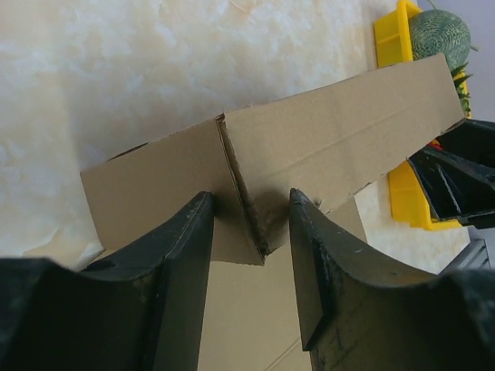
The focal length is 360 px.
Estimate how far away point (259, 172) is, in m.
0.142
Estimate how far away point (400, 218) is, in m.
0.544
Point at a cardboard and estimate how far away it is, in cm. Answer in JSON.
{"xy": [326, 141], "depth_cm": 17.3}
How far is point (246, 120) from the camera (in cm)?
14.3
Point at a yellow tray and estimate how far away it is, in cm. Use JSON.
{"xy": [409, 203], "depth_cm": 53.1}
